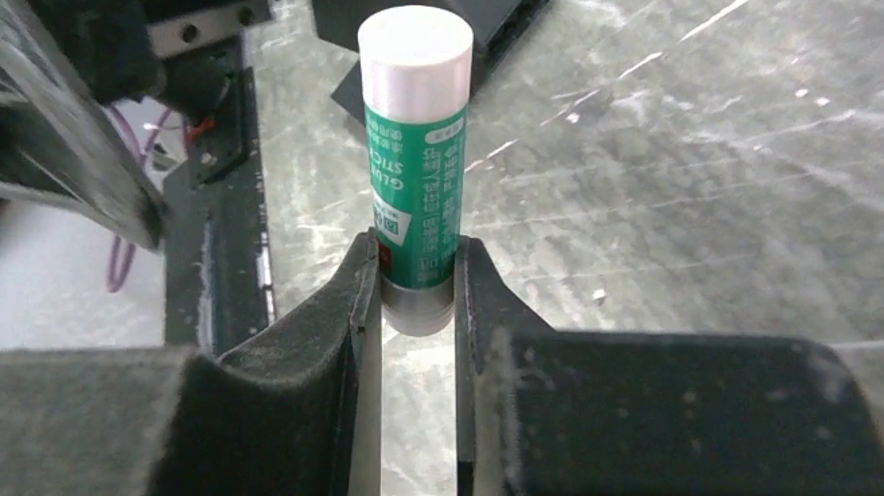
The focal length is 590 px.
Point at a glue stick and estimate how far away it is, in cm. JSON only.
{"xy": [415, 38], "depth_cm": 9.8}
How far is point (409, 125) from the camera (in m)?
0.102
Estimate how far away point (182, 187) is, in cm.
56.2
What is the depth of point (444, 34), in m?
0.099
